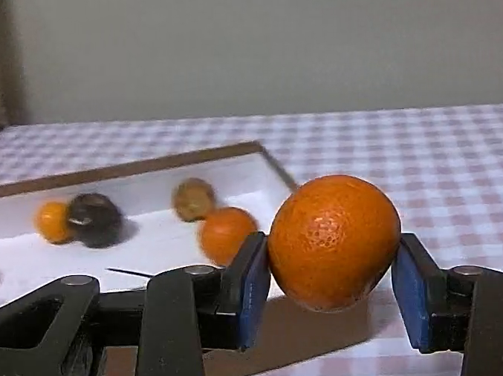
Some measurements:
Prompt: How wide should I open the fingers to get around the round orange located at column 334, row 234? (in inches) Format: JSON
Response: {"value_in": 1.2}

Prompt: From this vantage point, how far off is the round orange located at column 334, row 234? (in inches) Format: JSON
Response: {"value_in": 5.2}

